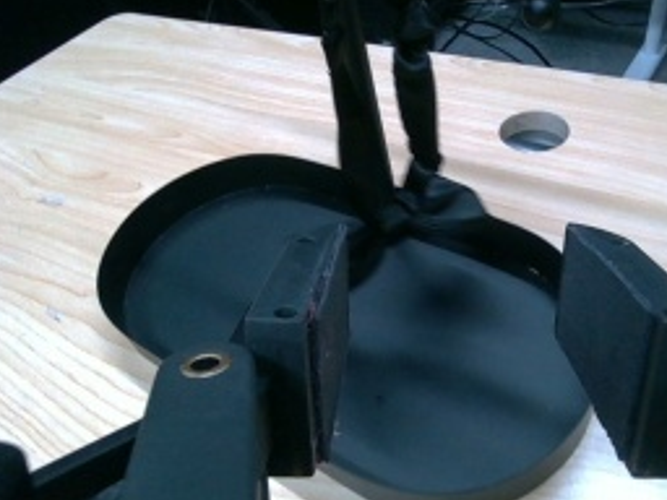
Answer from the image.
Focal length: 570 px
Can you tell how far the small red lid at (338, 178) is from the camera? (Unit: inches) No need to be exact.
no small red lid in view
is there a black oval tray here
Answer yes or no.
yes
